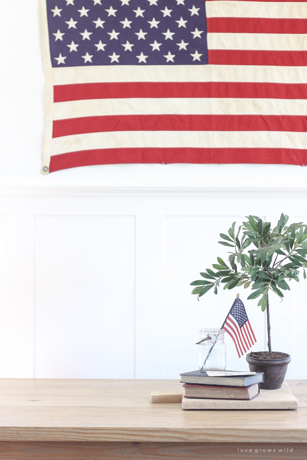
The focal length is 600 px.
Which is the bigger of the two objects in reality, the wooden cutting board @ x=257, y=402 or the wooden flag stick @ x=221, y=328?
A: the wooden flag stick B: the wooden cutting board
B
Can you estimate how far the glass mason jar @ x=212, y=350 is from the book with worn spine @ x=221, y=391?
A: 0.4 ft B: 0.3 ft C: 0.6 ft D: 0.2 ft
A
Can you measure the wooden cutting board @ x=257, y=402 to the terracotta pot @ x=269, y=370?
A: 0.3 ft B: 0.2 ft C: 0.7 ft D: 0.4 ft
D
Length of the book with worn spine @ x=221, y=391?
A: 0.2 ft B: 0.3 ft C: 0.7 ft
C
